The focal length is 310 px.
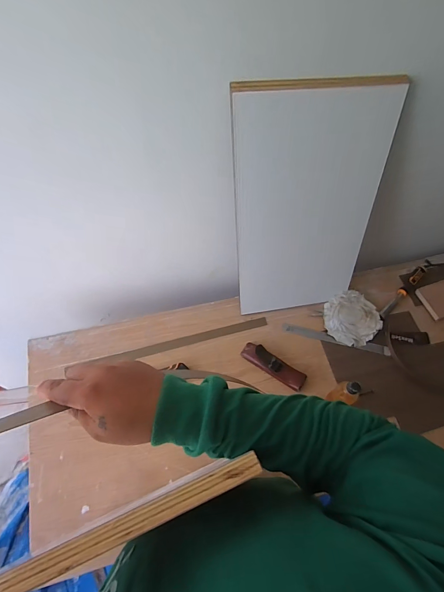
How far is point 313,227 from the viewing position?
87.3 centimetres

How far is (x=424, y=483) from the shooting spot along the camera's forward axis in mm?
224

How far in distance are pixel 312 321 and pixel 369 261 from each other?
418 millimetres

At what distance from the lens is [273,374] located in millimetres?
833

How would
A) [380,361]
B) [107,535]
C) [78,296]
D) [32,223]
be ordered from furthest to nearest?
[78,296] > [32,223] > [380,361] > [107,535]

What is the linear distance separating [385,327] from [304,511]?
77.4 centimetres

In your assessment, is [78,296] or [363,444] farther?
[78,296]

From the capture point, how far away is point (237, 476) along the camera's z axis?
0.253 metres

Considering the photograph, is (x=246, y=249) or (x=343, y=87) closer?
(x=343, y=87)

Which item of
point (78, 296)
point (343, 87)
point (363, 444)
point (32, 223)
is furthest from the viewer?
point (78, 296)

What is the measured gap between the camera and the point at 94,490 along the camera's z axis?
71.8 centimetres

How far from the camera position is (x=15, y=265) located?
3.908ft

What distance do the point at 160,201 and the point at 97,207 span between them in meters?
0.206

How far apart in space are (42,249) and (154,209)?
0.423 metres

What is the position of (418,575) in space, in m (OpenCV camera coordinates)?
(0.116, 0.165, 0.148)

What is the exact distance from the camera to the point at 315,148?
77.6 cm

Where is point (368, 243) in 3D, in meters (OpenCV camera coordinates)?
(0.557, -0.187, 1.158)

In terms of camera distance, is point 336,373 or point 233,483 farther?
point 336,373

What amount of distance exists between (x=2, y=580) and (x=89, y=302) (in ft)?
3.588

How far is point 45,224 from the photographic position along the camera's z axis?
3.744 feet

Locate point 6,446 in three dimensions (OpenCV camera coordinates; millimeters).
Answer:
(-941, 679, 1385)

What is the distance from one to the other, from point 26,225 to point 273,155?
836mm

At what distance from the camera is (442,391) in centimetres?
82.9
